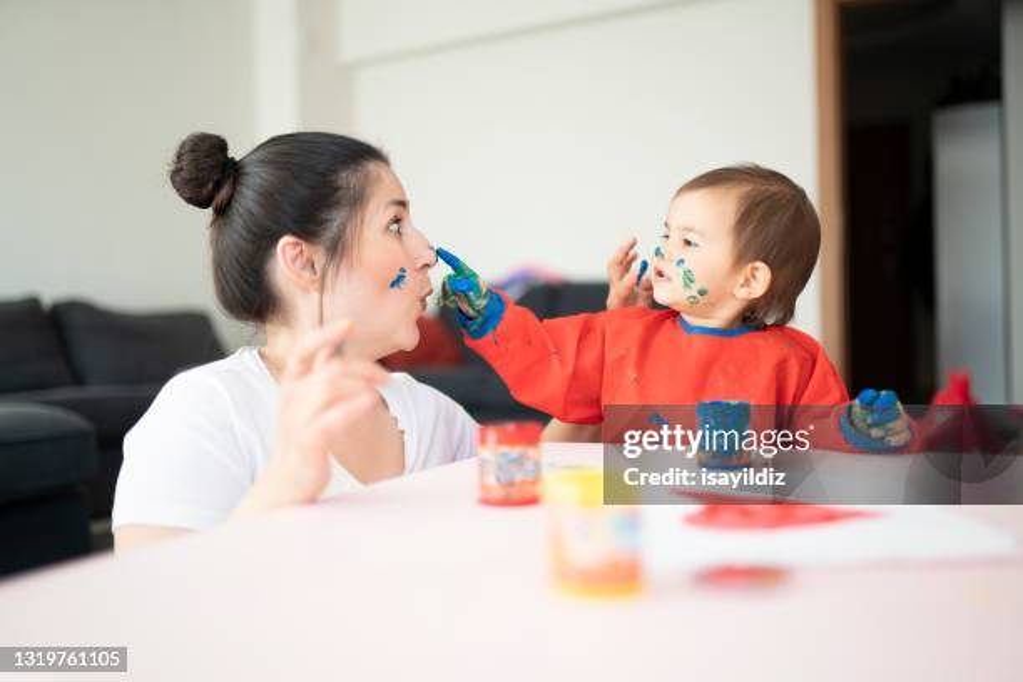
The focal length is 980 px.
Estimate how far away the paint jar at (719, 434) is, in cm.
101.6
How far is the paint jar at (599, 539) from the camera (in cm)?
61.1
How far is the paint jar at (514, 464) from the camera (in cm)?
86.3
